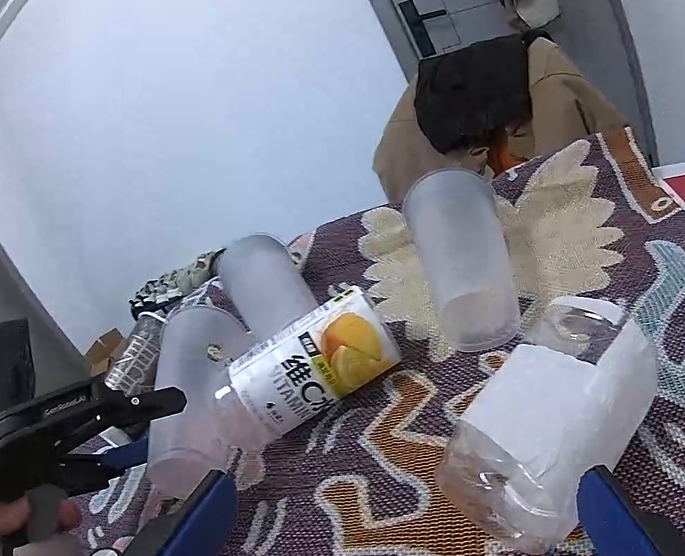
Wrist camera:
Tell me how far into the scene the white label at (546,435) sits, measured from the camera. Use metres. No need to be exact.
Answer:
0.13 meters.
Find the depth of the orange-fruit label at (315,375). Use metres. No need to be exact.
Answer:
0.27 meters.
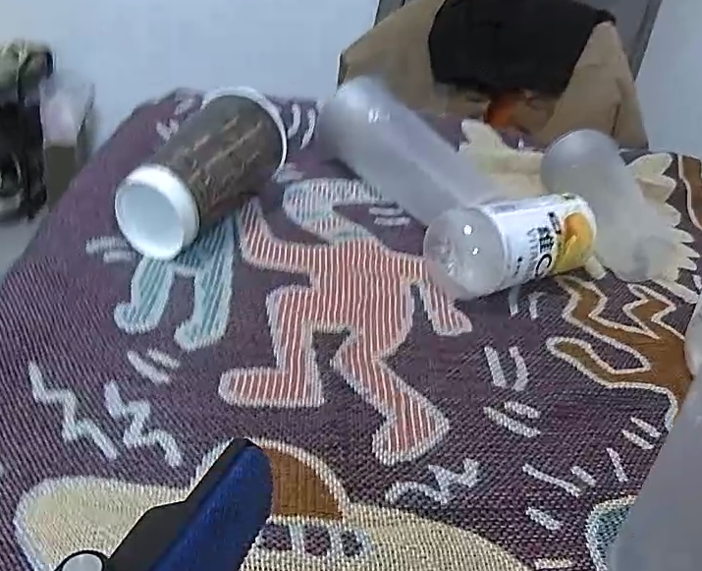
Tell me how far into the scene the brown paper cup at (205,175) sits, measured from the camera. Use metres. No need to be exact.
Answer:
0.40 meters.
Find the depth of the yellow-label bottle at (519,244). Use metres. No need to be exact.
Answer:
0.40 meters.
